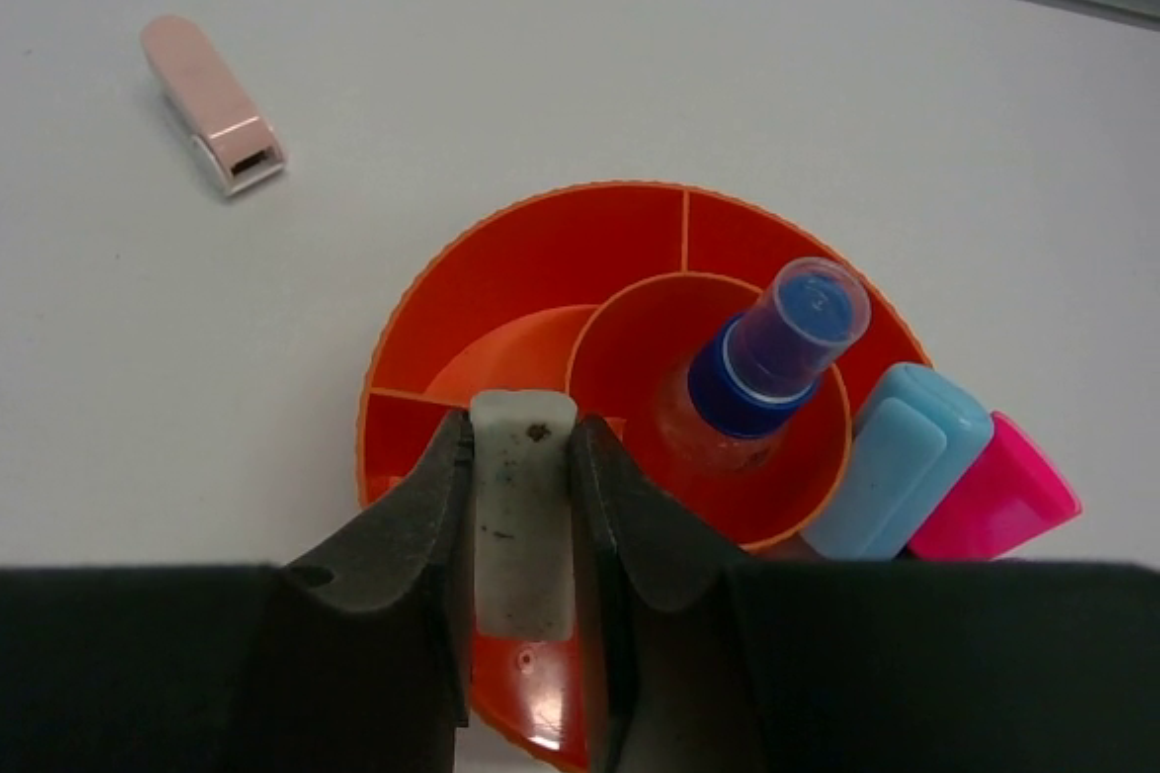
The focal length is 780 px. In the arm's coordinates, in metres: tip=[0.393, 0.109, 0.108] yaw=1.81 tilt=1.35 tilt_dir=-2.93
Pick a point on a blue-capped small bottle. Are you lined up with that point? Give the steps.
Blue-capped small bottle: pixel (765, 356)
Where the gripper would land if lowered straight down: (526, 435)
Gap right in the picture ≈ 0.040 m
Gap up in the picture ≈ 0.007 m
Picture right, in the arm's axes = (cos(yaw), sin(yaw)) = (cos(1.81), sin(1.81)) = (-0.237, 0.972)
Picture up, in the arm's axes = (-sin(yaw), cos(yaw)) = (-0.972, -0.237)
Move = gap right × picture right + gap up × picture up = 0.040 × (-0.237, 0.972) + 0.007 × (-0.972, -0.237) = (-0.016, 0.037) m
Target = tip + move = (0.393, 0.109) + (-0.016, 0.037) = (0.377, 0.146) m
Length of the move = √((-0.016)² + 0.037²) = 0.040 m
Lined up (within 0.02 m)? 0.040 ≥ 0.02, so no
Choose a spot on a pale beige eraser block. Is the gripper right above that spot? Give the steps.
Pale beige eraser block: pixel (524, 516)
Where the gripper would land if lowered straight down: (526, 435)
Gap right in the picture ≈ 0.000 m
Gap up in the picture ≈ -0.016 m
Picture right, in the arm's axes = (cos(yaw), sin(yaw)) = (cos(1.81), sin(1.81)) = (-0.237, 0.972)
Picture up, in the arm's axes = (-sin(yaw), cos(yaw)) = (-0.972, -0.237)
Move = gap right × picture right + gap up × picture up = 0.000 × (-0.237, 0.972) + (-0.016) × (-0.972, -0.237) = (0.016, 0.004) m
Target = tip + move = (0.393, 0.109) + (0.016, 0.004) = (0.409, 0.113) m
Length of the move = √(0.016² + 0.004²) = 0.016 m
Lined up (within 0.02 m)? 0.016 < 0.02, so yes
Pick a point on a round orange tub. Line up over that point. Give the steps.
Round orange tub: pixel (491, 279)
Where the gripper would land if lowered straight down: (526, 435)
Gap right in the picture ≈ -0.004 m
Gap up in the picture ≈ 0.067 m
Picture right, in the arm's axes = (cos(yaw), sin(yaw)) = (cos(1.81), sin(1.81)) = (-0.237, 0.972)
Picture up, in the arm's axes = (-sin(yaw), cos(yaw)) = (-0.972, -0.237)
Move = gap right × picture right + gap up × picture up = -0.004 × (-0.237, 0.972) + 0.067 × (-0.972, -0.237) = (-0.064, -0.020) m
Target = tip + move = (0.393, 0.109) + (-0.064, -0.020) = (0.329, 0.089) m
Length of the move = √((-0.064)² + (-0.020)²) = 0.067 m
Already lined up (within 0.02 m)? 0.067 ≥ 0.02, so no
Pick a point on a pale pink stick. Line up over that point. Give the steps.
Pale pink stick: pixel (214, 103)
Where the gripper would land if lowered straight down: (526, 435)
Gap right in the picture ≈ -0.107 m
Gap up in the picture ≈ 0.156 m
Picture right, in the arm's axes = (cos(yaw), sin(yaw)) = (cos(1.81), sin(1.81)) = (-0.237, 0.972)
Picture up, in the arm's axes = (-sin(yaw), cos(yaw)) = (-0.972, -0.237)
Move = gap right × picture right + gap up × picture up = -0.107 × (-0.237, 0.972) + 0.156 × (-0.972, -0.237) = (-0.126, -0.141) m
Target = tip + move = (0.393, 0.109) + (-0.126, -0.141) = (0.267, -0.032) m
Length of the move = √((-0.126)² + (-0.141)²) = 0.189 m
Already lined up (within 0.02 m)? 0.189 ≥ 0.02, so no
